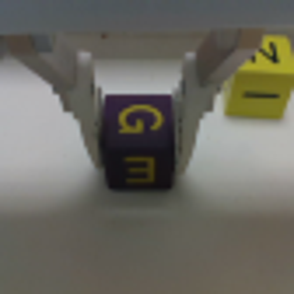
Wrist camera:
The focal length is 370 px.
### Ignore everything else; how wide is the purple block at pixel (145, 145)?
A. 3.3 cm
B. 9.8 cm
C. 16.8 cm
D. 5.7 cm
A

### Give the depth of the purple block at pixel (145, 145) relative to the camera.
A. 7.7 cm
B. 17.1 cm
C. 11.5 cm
B

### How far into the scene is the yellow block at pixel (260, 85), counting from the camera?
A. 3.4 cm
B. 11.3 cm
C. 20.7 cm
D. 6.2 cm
C

